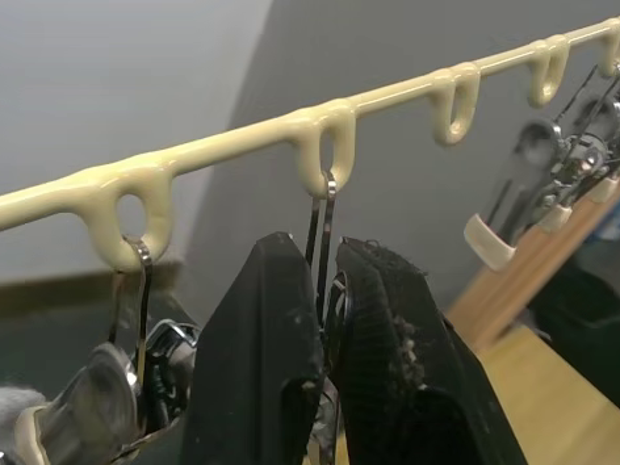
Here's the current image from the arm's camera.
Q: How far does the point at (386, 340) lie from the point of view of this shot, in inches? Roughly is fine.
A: ~3 in
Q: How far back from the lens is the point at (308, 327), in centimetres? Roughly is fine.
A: ~7 cm
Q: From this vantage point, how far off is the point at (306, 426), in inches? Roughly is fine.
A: ~3 in
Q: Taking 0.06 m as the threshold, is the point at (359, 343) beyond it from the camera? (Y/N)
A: Y
